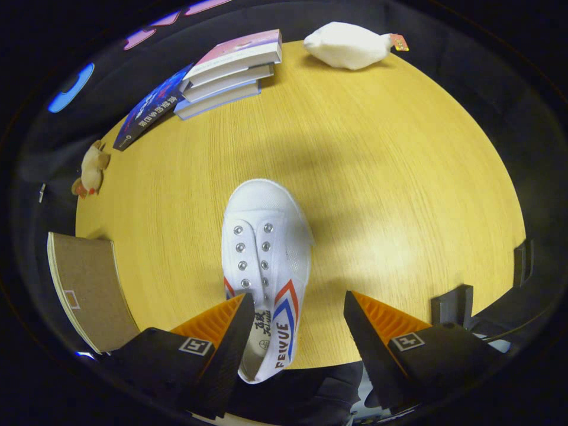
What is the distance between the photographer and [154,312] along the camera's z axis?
0.245 metres

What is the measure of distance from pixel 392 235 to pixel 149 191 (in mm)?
379

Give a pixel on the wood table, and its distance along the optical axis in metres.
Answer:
[389, 177], 0.194 metres

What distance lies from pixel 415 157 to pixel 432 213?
0.082 metres

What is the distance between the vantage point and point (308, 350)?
0.175 metres

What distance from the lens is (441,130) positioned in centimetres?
18.7

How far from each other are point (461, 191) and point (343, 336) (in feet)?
0.825

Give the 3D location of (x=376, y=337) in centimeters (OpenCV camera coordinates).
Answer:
(4.7, 7.4, 7.2)

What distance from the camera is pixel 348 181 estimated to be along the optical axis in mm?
205

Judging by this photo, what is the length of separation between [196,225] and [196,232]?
0.43 inches

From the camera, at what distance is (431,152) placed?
18.6 centimetres

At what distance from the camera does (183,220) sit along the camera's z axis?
0.823ft

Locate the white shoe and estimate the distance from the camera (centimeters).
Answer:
(264, 260), 16.0 centimeters

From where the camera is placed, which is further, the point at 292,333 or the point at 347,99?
the point at 347,99

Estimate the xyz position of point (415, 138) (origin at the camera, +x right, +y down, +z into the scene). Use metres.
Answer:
(0.168, -0.115, 0.195)

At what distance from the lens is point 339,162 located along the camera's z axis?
0.696ft

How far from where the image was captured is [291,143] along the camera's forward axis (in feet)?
0.763

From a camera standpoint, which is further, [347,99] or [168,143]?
[168,143]

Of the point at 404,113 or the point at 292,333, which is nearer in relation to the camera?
the point at 292,333
